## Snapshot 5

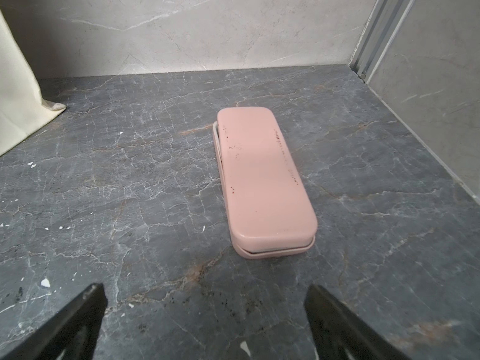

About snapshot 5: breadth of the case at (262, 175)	72 mm
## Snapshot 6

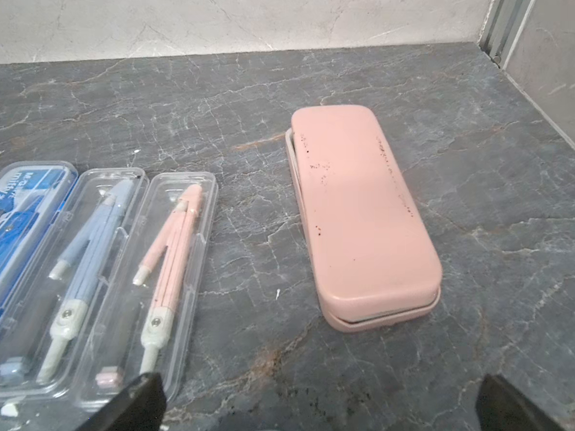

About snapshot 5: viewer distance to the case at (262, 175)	192 mm
